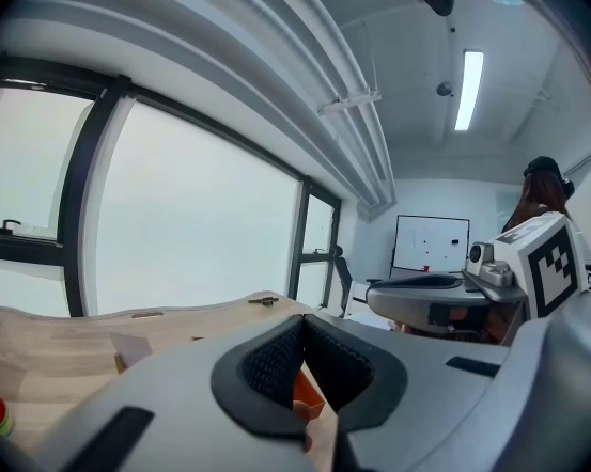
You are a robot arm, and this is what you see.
- Quick sanity check: the point at [179, 251] more than 55 centimetres out from the camera?
- yes
- Quick sanity check: the point at [190, 255] more than 56 centimetres out from the camera?
- yes
- Quick sanity check: the point at [236, 221] more than 160 centimetres out from the camera?
- no
